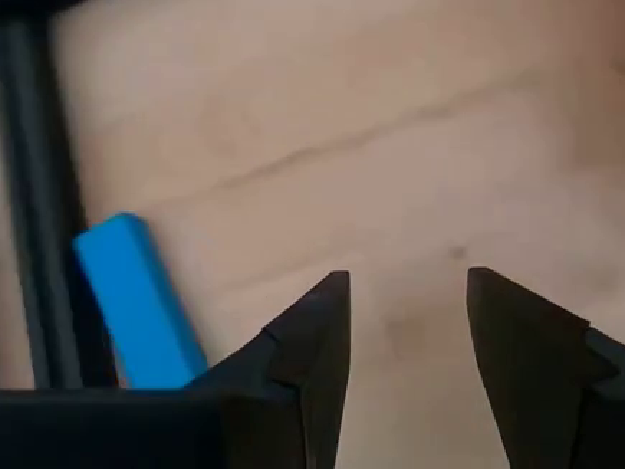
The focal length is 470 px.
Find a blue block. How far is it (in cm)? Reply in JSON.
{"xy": [163, 360], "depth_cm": 17.1}
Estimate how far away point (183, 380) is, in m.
0.169
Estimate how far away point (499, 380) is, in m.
0.086
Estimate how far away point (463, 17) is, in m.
0.194
